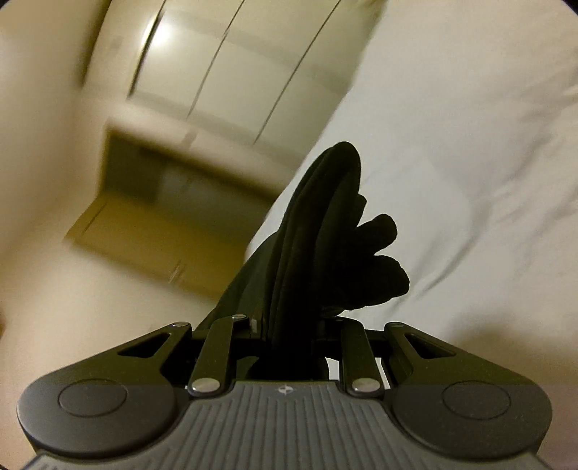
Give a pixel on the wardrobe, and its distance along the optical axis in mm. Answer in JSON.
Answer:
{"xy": [235, 72], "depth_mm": 1968}

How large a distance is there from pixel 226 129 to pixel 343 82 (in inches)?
45.70

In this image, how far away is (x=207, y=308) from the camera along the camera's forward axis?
209.3 cm

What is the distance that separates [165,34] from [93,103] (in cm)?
96.1

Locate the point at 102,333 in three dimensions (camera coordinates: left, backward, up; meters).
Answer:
(1.333, -1.522, -0.628)

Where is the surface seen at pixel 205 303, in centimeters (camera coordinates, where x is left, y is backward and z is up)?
(68.8, -211.0, -47.7)

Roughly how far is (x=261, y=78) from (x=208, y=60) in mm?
495

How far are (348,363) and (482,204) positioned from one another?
0.457 m

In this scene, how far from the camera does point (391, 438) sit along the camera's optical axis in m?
0.040

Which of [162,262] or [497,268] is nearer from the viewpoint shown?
[497,268]

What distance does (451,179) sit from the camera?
451mm

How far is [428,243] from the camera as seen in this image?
0.476 meters

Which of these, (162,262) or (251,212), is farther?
(251,212)

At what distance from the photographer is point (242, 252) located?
2561 mm

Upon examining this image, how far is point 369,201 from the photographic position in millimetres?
709

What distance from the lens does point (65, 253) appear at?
1716 millimetres

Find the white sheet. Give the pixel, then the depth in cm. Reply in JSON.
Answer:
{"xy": [470, 145], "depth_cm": 39.0}

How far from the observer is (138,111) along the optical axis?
202.2 cm
